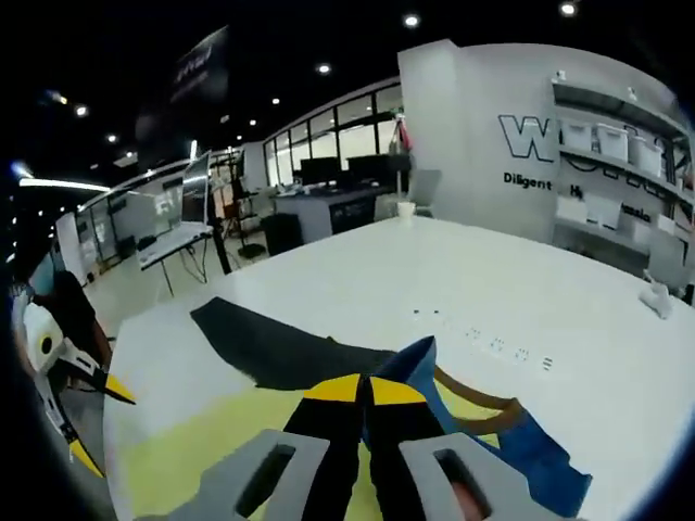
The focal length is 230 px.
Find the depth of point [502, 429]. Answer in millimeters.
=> 157 mm
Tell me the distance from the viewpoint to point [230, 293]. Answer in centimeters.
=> 47.7 cm
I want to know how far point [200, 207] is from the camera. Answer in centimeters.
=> 56.7 cm
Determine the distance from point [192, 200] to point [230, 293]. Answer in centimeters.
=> 42.6 cm
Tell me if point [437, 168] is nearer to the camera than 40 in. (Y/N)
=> N
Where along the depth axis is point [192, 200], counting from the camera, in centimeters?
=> 61.0 cm
